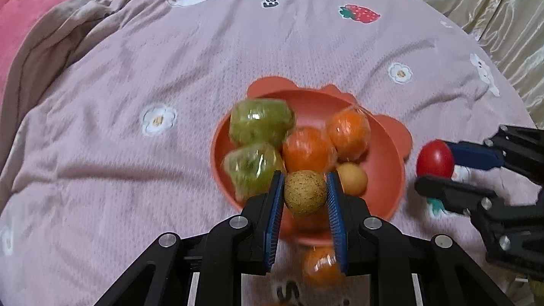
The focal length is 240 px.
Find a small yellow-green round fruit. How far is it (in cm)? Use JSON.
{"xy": [305, 186], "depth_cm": 11.2}
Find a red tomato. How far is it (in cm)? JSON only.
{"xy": [434, 160], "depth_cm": 13.0}
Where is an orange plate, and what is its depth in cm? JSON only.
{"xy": [390, 148], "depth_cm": 19.0}
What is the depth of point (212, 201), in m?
0.158
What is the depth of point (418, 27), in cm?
35.2
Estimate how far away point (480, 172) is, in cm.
20.8
